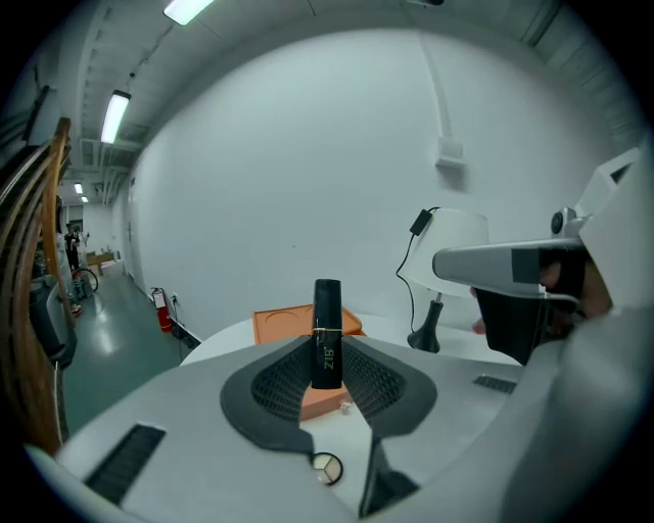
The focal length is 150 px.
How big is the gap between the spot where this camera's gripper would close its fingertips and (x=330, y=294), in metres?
0.03

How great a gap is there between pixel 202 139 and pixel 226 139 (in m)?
0.29

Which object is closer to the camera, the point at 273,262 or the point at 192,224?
the point at 273,262

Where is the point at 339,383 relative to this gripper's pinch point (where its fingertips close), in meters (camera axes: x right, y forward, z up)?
(0.002, -0.014, -0.038)

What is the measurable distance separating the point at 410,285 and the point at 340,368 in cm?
46.7

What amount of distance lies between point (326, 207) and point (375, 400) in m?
0.53

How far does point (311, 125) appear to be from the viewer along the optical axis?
0.48m

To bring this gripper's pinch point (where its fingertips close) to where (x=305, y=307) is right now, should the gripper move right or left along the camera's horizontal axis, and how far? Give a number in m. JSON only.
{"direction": "left", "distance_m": 0.065}

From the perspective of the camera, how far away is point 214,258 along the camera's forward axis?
757 mm

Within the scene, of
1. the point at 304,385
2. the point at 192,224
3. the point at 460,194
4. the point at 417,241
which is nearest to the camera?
the point at 304,385

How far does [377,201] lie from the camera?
18.31 inches

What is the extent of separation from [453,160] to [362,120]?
1.092 ft

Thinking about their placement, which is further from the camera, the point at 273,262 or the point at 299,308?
the point at 273,262

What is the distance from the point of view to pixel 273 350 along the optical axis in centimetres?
8.1

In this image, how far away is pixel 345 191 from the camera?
0.49m

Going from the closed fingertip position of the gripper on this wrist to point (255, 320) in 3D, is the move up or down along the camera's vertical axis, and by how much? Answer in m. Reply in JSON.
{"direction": "down", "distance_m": 0.091}

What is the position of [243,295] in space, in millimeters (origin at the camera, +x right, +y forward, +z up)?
(-415, 719, -180)

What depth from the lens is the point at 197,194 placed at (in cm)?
74.0

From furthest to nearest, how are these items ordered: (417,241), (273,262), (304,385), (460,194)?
1. (273,262)
2. (460,194)
3. (417,241)
4. (304,385)

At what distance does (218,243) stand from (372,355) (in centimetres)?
89.6

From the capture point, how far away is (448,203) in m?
0.40

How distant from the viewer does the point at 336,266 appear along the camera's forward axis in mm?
544

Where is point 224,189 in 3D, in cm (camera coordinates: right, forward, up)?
(-51.2, 65.9, 35.8)

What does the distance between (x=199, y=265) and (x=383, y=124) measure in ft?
3.89

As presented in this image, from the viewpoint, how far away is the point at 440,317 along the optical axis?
1.476ft

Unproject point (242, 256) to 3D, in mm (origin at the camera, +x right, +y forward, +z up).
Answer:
(-392, 678, 16)
